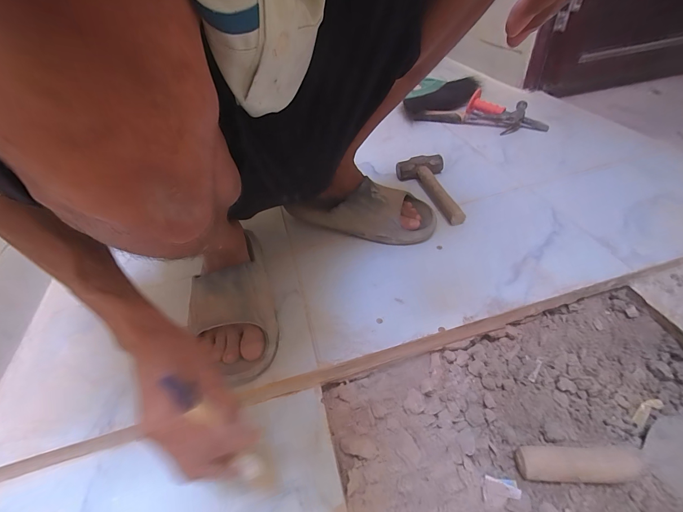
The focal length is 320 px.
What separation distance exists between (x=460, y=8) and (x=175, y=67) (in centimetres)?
35.2

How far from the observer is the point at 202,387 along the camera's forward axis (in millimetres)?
298

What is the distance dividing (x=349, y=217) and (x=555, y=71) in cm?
91.0

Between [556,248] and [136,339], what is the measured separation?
2.015ft

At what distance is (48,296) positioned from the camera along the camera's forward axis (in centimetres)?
58.1

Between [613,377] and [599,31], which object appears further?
[599,31]

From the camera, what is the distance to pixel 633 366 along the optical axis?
454 millimetres

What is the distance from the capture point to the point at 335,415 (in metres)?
0.456

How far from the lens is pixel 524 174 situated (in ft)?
2.381

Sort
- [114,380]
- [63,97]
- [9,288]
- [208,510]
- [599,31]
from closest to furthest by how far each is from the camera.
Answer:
[63,97], [208,510], [114,380], [9,288], [599,31]

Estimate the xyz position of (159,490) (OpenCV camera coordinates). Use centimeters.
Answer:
(-21.6, 28.0, 38.5)

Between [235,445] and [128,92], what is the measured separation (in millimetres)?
306

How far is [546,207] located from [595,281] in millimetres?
183

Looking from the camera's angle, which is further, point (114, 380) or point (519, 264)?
point (519, 264)

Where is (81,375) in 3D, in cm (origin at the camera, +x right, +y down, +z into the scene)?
(-37.2, 17.2, 46.3)

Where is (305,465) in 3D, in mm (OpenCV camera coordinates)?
(-43, 251, 387)

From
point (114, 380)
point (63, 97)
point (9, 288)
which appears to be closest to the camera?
point (63, 97)

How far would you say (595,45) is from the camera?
3.074 feet

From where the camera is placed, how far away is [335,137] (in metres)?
0.433

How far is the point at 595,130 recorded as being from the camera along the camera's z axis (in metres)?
0.802

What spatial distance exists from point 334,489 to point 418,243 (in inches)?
15.64

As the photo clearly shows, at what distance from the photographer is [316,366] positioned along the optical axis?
446 mm

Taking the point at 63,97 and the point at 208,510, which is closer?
the point at 63,97
